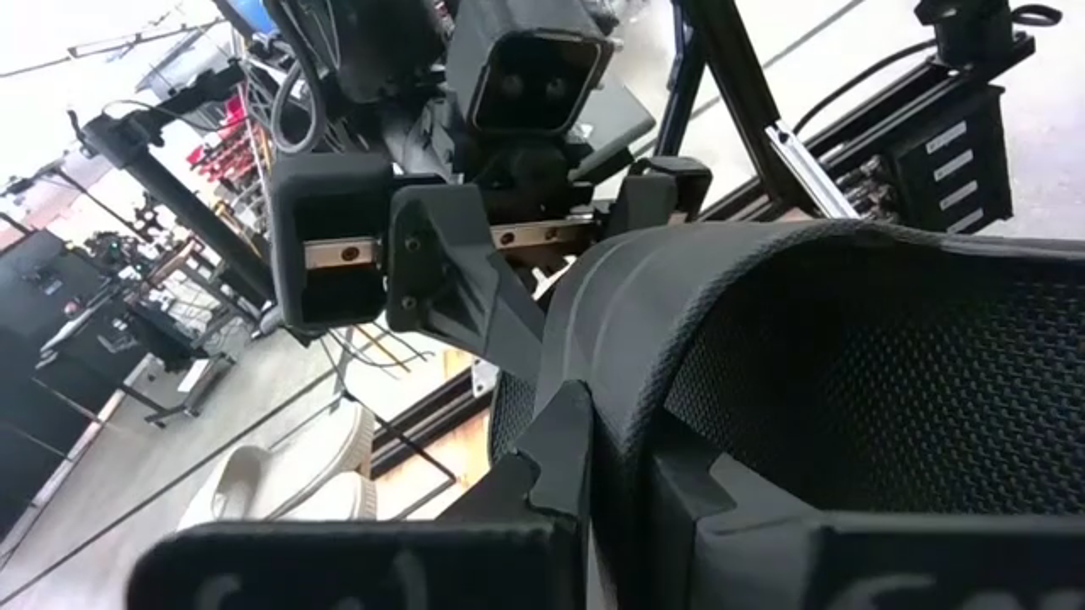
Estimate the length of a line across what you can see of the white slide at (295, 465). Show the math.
Actual size ≈ 19.0 cm
Endpoints: (186, 512), (373, 433)
Size in pixels = √((373 − 186)² + (512 − 433)²) = 203 px
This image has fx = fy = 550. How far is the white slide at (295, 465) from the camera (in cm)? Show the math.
Distance = focal length × actual size ÷ size in pixels = 550 × 19.0 ÷ 203 = 51.5 cm
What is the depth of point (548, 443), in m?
0.077
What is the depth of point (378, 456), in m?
0.733
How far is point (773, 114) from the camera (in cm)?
56.5
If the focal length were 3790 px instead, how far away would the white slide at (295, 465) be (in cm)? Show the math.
Distance = focal length × actual size ÷ size in pixels = 3790 × 19.0 ÷ 203 = 354.7 cm
